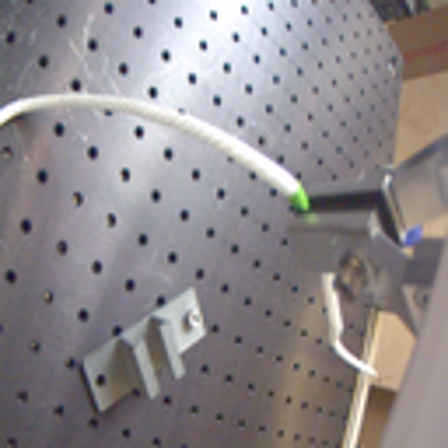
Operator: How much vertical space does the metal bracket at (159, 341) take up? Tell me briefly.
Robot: The metal bracket at (159, 341) rises 0.029 m from the table.
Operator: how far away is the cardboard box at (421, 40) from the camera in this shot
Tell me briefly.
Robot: Along the camera's viewing axis, the cardboard box at (421, 40) is 0.949 m out.
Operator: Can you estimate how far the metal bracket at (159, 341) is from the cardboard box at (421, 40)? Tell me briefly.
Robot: Going straight from the cardboard box at (421, 40) to the metal bracket at (159, 341) covers 1.066 m.
